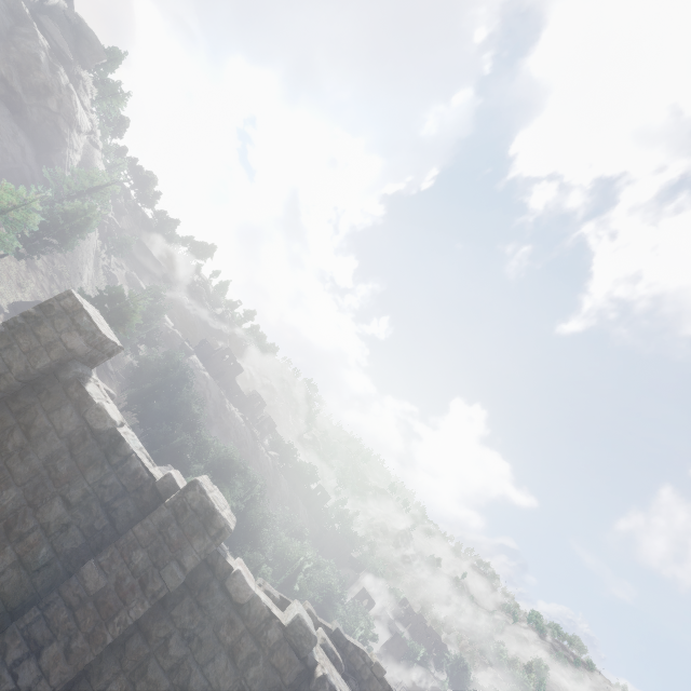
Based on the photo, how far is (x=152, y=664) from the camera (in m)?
6.16

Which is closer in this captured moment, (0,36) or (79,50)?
(0,36)

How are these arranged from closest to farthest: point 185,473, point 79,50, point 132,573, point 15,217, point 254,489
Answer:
point 132,573, point 15,217, point 185,473, point 254,489, point 79,50

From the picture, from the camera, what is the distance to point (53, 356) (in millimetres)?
7051

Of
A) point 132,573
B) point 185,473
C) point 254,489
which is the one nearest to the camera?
point 132,573

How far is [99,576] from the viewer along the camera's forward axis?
6.07 m

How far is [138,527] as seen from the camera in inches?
253

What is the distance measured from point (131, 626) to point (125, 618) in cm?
48

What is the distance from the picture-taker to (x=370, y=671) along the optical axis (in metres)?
14.6

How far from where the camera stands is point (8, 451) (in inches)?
264

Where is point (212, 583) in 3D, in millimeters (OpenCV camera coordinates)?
(-2588, 4622, 6707)

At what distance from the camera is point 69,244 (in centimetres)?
3266

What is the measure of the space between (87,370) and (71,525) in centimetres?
318

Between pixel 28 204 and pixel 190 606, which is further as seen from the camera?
pixel 28 204

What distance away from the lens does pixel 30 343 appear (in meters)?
7.04

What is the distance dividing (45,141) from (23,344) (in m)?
56.3

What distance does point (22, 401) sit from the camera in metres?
7.04

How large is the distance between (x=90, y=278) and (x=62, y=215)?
103 ft

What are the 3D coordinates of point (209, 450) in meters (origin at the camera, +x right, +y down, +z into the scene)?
(-17.42, 13.53, 44.41)

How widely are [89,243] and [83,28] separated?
119ft

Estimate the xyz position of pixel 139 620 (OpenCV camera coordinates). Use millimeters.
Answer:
(-3758, 5020, 6312)

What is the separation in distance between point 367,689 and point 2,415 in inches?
666

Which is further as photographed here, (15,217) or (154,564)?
(15,217)
